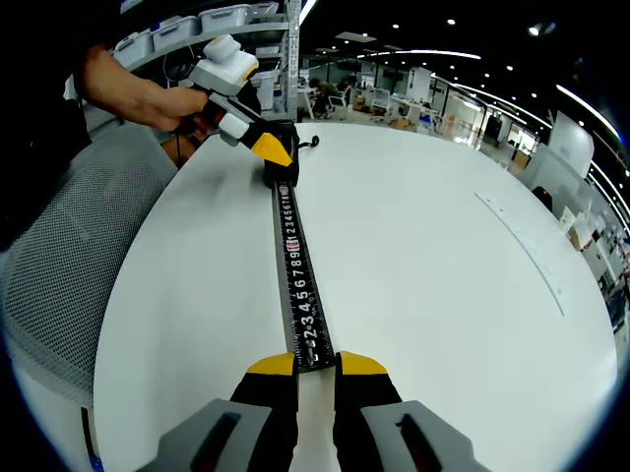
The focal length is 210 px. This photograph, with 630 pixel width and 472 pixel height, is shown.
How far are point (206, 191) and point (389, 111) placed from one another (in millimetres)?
4471

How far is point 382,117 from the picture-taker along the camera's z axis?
3.517 metres

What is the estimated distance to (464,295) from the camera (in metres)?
0.164

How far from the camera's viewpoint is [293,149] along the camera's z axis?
0.241m

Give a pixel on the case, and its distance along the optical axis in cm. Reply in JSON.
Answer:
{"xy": [286, 138], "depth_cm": 22.9}

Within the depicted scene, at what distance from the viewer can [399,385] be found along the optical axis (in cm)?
11.1

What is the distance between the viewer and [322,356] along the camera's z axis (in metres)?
0.109

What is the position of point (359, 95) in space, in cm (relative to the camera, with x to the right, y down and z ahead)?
(91.7, -342.2, 360.7)

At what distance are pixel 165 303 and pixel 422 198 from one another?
0.341 m

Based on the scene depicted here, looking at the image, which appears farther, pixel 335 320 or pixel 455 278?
pixel 455 278

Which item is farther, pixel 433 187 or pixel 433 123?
pixel 433 123

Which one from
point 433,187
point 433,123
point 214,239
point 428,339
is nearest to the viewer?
point 428,339

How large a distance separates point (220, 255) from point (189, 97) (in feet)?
0.588

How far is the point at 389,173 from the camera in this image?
0.324 m

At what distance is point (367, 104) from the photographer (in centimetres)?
363.8

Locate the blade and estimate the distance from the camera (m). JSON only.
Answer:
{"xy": [296, 276], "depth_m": 0.154}

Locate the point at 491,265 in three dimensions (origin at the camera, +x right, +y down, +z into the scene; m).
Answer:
(0.215, 0.019, 0.193)

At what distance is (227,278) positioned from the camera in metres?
0.163

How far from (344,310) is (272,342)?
58mm
